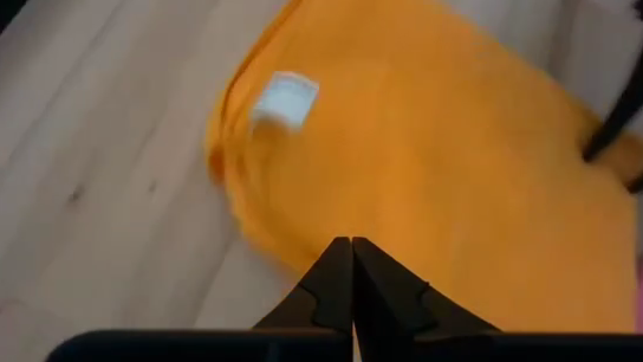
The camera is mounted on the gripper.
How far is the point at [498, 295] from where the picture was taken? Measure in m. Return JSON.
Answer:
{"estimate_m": 0.167}
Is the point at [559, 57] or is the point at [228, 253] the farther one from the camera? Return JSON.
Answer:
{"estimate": "point at [559, 57]"}
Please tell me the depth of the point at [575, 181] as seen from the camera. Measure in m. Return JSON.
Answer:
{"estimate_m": 0.189}
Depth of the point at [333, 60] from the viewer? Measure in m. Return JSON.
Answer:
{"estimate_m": 0.183}
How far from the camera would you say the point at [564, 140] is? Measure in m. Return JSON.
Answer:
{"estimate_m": 0.196}
